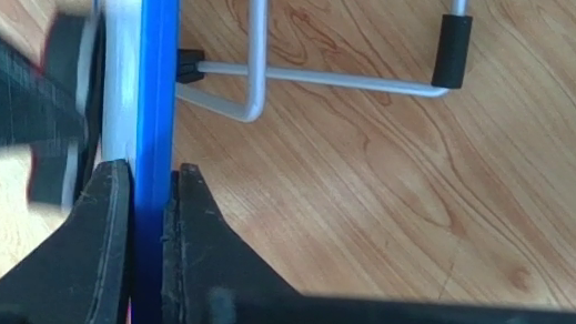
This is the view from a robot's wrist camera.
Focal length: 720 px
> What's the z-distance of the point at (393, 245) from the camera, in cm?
approx. 30.7 cm
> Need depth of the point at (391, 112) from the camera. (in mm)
approx. 295 mm
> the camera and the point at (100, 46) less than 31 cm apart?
yes
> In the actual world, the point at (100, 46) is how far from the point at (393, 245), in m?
approx. 0.145 m
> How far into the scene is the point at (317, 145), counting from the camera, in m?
approx. 0.308 m
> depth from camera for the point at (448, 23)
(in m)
approx. 0.277 m
